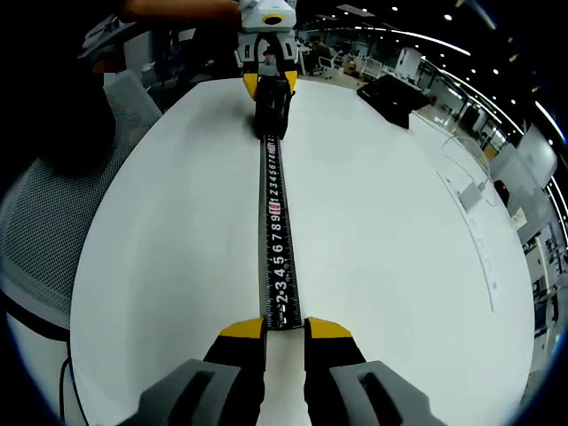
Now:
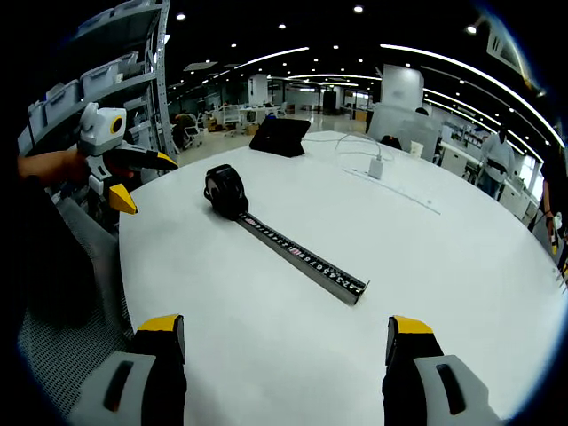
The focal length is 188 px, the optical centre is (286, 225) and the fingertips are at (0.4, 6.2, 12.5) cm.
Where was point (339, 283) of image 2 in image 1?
[273, 276]
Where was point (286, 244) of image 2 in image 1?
[275, 193]
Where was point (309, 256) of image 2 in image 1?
[283, 225]
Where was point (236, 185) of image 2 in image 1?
[275, 100]
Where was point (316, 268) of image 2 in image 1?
[271, 244]
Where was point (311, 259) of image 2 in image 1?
[279, 231]
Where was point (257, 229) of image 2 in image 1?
[268, 159]
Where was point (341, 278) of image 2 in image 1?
[281, 273]
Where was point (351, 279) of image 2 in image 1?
[290, 286]
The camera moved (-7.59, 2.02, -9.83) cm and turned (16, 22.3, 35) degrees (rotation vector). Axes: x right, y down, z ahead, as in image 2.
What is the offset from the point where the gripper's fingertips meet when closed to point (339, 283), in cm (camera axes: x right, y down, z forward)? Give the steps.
Same point in image 1: (273, 276)
Lens distortion: small
With the camera's turn undone = (273, 276) rotated by (-16, -22.3, -35) degrees = (250, 365)
Disparity in x = 250 - 339 = -89 px
Pixels from centre = 250 - 286 = -36 px
Depth = (focal length * move right - pixels from centre * move ahead) / disparity = (188 * (-7.59) - (-36) * (-9.83)) / (-89) = (-1426.92 - 353.88) / (-89) = -1780.8 / (-89) = 20.0 cm
Right of the camera ≈ 6.0 cm
Down from the camera ≈ 6.6 cm
From the fingertips = (right, down, depth) - fingertips = (6.0, 6.6, 20.0) - (0.4, 6.2, 12.5) = (5.6, 0.4, 7.5) cm
Between the fingers? no
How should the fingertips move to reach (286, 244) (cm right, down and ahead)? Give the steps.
Same point in image 1: (275, 193)
Lens distortion: small
With the camera's turn undone = (275, 193) rotated by (-16, -22.3, -35) degrees = (198, 280)
Disparity in x = 198 - 286 = -88 px
Pixels from centre = 198 - 286 = -88 px
Depth = (focal length * move right - pixels from centre * move ahead) / disparity = (188 * (-7.59) - (-88) * (-9.83)) / (-88) = (-1426.92 - 865.04) / (-88) = -2291.96 / (-88) = 26.0 cm
Right of the camera = (x - centre x) * depth / focal length = (286 - 286) * 26.0 / 188 = 0.0 cm
Down from the camera = (y - centre y) * depth / focal length = (244 - 225) * 26.0 / 188 = 2.6 cm
From the fingertips = (right, down, depth) - fingertips = (0.0, 2.6, 26.0) - (0.4, 6.2, 12.5) = (-0.4, -3.6, 13.5) cm
Between the fingers? no
